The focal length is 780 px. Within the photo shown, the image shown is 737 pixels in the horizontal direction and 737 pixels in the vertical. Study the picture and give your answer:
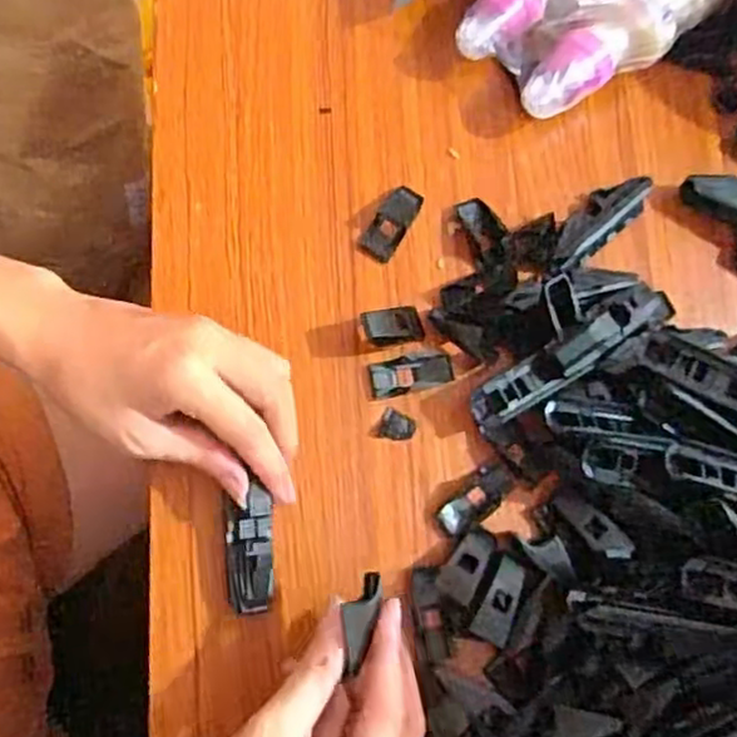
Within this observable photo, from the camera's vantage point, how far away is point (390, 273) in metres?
0.40

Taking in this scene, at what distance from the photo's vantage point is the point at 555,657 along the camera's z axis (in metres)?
0.35

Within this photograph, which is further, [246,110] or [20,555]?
[20,555]

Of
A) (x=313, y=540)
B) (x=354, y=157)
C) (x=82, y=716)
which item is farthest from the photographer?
(x=82, y=716)

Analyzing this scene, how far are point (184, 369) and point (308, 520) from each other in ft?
0.34

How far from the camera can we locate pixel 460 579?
0.35 meters

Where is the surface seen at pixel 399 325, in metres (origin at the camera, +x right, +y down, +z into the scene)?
(0.015, -0.021, 0.379)

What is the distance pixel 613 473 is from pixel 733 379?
0.07 metres

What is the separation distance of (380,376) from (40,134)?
50.5cm

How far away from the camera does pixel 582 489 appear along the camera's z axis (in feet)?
1.25

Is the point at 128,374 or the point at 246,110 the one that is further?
the point at 246,110

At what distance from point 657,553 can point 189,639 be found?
0.21 m

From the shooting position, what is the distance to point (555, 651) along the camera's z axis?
350mm

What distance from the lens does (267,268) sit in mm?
395

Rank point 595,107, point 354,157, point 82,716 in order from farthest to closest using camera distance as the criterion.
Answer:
point 82,716 > point 595,107 > point 354,157

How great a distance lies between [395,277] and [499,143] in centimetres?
10.0

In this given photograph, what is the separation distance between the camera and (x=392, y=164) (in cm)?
41.4

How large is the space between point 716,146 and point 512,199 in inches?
5.08

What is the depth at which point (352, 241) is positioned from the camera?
40.1 centimetres

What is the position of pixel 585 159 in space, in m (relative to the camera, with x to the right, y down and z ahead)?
(0.122, -0.118, 0.441)

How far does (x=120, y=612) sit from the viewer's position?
0.59m

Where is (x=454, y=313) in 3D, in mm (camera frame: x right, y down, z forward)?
(43, -28, 396)

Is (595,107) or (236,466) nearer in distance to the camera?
(236,466)
